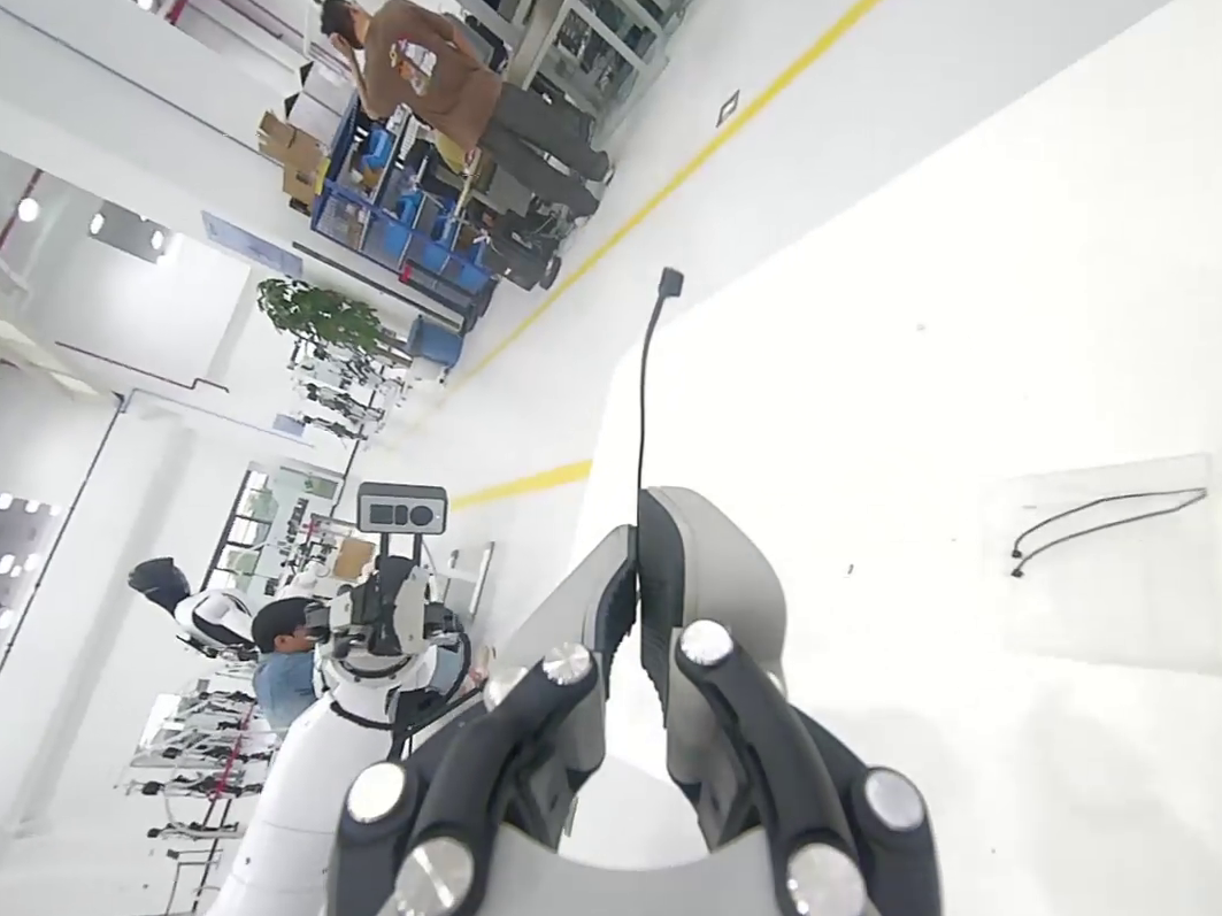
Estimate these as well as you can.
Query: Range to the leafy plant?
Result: 16.9 feet
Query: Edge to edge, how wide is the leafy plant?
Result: 1.9 feet
